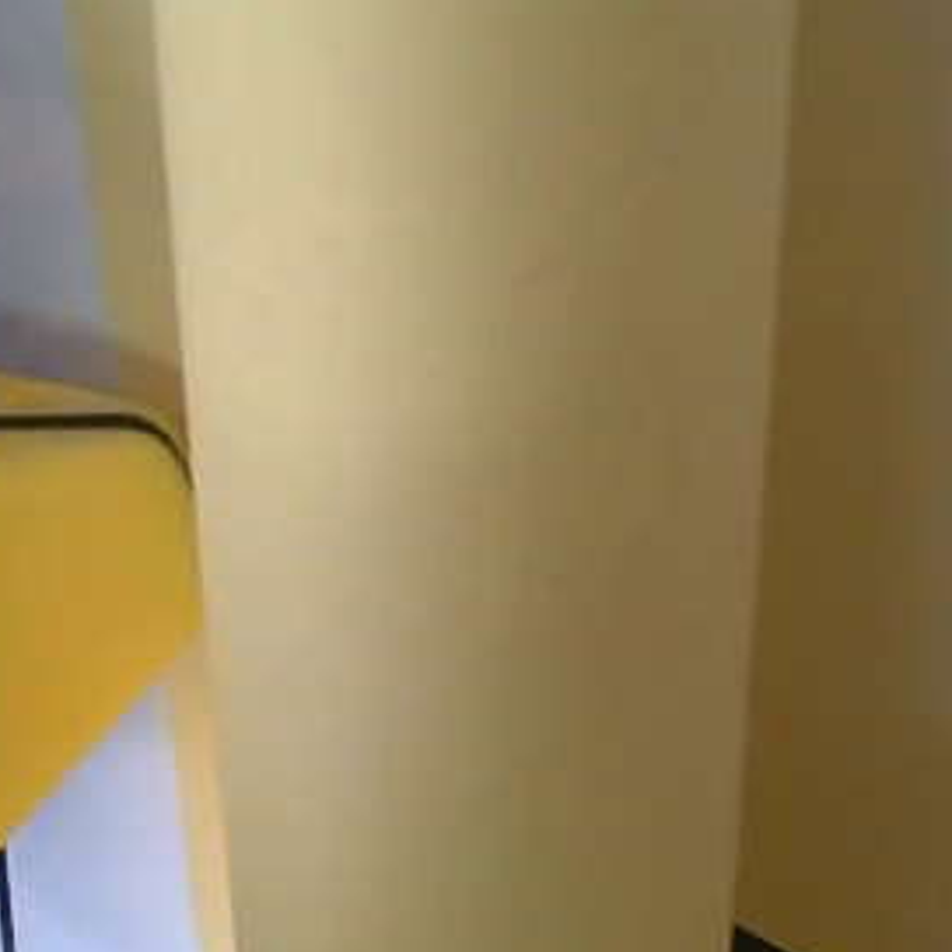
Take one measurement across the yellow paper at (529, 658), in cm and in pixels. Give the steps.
Real span ≈ 1.9 cm
Edges: (215, 658), (743, 658)
Apparent span = 743 − 215 = 528 px
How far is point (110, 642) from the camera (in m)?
0.107
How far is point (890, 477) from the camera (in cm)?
7.5
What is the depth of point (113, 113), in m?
0.121
